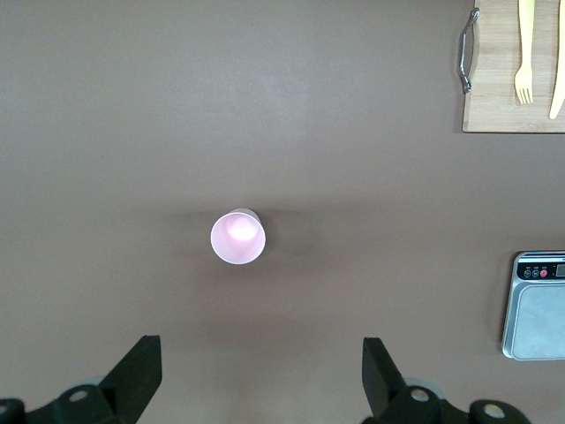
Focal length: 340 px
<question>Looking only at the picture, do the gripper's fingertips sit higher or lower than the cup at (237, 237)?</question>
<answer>lower</answer>
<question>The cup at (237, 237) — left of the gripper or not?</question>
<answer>yes</answer>
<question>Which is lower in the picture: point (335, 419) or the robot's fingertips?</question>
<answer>point (335, 419)</answer>
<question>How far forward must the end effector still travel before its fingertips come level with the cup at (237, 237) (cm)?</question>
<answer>39.4</answer>
